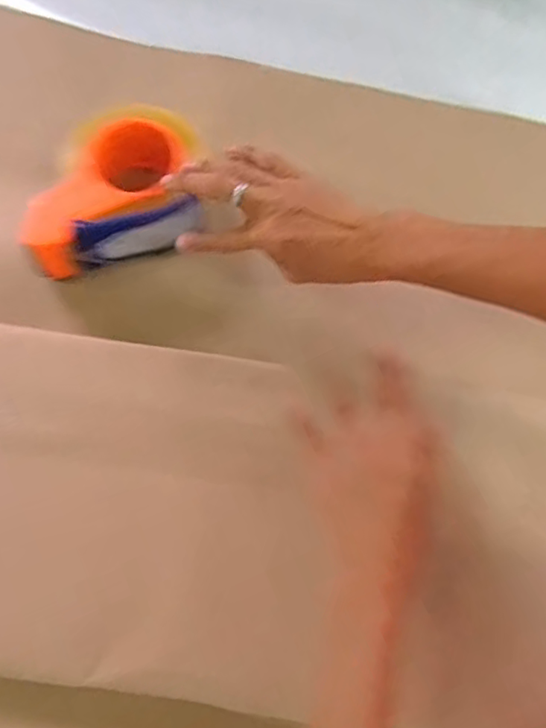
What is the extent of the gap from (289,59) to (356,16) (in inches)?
3.15

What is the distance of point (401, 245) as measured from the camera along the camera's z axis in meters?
0.400

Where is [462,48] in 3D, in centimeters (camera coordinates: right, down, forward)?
(19.5, -32.4, 64.2)

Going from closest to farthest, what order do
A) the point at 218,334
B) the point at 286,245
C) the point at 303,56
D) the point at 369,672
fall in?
the point at 369,672 → the point at 286,245 → the point at 218,334 → the point at 303,56

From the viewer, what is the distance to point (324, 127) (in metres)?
0.600

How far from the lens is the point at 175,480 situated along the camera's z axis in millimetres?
455

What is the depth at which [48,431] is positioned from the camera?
1.575ft

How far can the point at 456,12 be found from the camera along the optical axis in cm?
63.8

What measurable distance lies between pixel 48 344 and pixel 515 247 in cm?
35.9

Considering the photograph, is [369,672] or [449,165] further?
[449,165]

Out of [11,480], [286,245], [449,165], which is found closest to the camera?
[286,245]

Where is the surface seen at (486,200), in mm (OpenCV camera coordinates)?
(205, -156, 593)

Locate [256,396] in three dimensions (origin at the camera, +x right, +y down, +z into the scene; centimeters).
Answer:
(-1.3, 2.5, 46.0)

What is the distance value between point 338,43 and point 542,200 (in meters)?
0.276

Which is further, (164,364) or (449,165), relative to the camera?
(449,165)

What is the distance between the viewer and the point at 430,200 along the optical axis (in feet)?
1.994

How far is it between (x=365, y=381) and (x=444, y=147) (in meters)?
0.290

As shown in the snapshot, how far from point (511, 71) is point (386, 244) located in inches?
13.91

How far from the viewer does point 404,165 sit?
0.601 metres

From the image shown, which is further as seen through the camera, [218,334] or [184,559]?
[218,334]

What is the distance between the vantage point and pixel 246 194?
0.418 m

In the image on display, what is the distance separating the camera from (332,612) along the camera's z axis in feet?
1.264

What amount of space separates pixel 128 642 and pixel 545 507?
1.061 feet
